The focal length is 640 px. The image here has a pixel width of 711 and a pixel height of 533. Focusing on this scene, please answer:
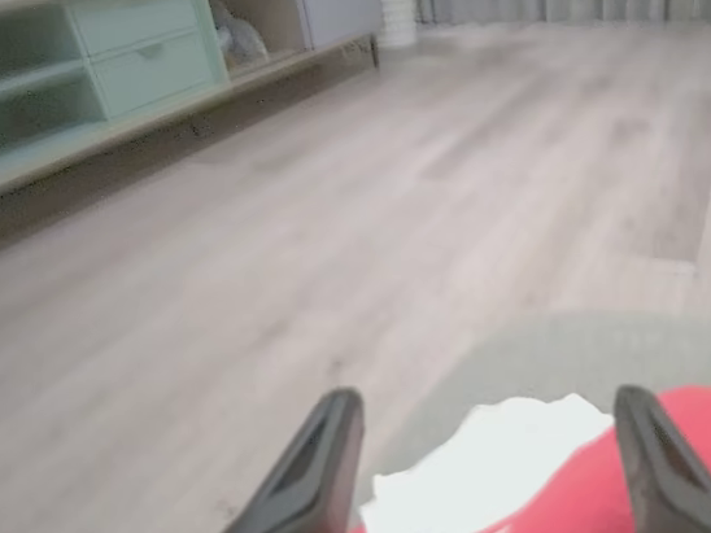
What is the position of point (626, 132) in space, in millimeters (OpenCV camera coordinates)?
(752, -380, 1733)

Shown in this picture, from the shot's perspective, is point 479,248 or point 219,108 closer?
point 479,248

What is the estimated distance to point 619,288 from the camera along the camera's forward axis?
104.4 centimetres

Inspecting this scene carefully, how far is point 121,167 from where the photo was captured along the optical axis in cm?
209.9

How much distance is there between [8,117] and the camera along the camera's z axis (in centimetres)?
192.5

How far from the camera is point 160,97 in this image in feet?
6.43

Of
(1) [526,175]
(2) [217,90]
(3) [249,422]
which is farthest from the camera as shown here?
(2) [217,90]

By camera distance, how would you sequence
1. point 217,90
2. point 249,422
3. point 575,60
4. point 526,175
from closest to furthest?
point 249,422
point 526,175
point 217,90
point 575,60

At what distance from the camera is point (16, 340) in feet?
4.14

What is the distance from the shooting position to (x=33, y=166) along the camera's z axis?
1.67m

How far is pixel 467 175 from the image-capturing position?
162.1 cm

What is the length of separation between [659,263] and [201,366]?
2.660ft

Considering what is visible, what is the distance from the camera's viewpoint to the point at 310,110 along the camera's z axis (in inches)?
93.04

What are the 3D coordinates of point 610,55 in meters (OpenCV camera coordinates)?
(1.028, -0.863, 2.556)

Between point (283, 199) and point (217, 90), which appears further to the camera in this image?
point (217, 90)

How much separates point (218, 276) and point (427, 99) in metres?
1.26

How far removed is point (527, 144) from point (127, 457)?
1311 millimetres

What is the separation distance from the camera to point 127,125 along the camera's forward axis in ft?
6.09

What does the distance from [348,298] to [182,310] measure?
0.31m

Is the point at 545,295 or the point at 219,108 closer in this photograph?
the point at 545,295

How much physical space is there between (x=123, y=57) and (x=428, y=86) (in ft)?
3.46

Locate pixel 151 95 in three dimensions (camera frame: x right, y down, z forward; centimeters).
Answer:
(-53.9, -45.6, 194.1)

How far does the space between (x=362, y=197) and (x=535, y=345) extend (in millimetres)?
1267
